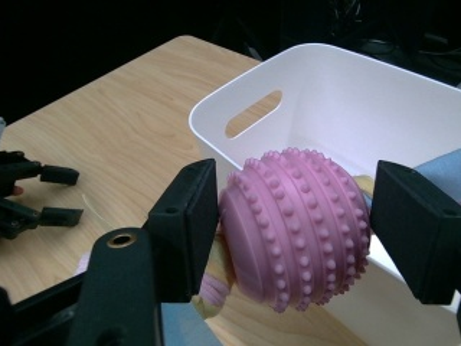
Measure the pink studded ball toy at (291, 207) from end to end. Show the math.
Actual span ≈ 5.4 cm
Edge pixels: (274, 151), (321, 304)
Span in pixels = √((321 − 274)² + (304 − 151)²) = 160 px
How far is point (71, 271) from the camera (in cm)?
33.3
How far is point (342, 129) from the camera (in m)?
0.371
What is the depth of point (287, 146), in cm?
40.1
